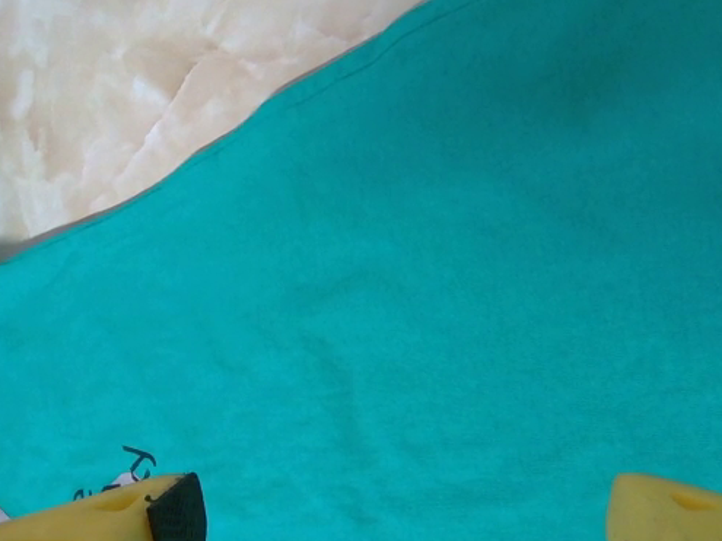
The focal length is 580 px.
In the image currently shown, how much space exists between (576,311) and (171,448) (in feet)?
0.593

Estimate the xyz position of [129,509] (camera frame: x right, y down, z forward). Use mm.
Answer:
(-32, 33, 79)

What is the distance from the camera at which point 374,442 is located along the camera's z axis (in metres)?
0.201

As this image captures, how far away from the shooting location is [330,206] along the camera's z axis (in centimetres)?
21.1

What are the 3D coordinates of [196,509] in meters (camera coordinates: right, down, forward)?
(-0.027, 0.039, 0.094)

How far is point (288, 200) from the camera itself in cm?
21.9

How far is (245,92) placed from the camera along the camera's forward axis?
230 millimetres

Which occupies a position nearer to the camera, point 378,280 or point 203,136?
point 378,280

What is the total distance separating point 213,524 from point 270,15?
0.674 feet

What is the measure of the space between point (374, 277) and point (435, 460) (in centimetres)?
6.5

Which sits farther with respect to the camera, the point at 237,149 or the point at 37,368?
the point at 37,368

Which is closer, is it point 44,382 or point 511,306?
point 511,306

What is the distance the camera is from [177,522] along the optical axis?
0.283ft

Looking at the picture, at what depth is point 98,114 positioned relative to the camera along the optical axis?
274 millimetres

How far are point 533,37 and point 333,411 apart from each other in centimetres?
14.3

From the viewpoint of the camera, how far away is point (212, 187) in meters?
0.238

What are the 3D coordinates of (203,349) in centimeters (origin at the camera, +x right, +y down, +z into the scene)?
(-6.5, 3.3, 24.1)

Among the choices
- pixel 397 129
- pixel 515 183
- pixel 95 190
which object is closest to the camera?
pixel 515 183

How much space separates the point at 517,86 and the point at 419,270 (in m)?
0.066

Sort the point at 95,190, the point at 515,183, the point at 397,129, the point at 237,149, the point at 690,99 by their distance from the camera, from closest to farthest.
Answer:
1. the point at 690,99
2. the point at 515,183
3. the point at 397,129
4. the point at 237,149
5. the point at 95,190

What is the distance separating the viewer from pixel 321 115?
0.212 m

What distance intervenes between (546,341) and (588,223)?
3.8 centimetres

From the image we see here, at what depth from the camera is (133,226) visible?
261 millimetres
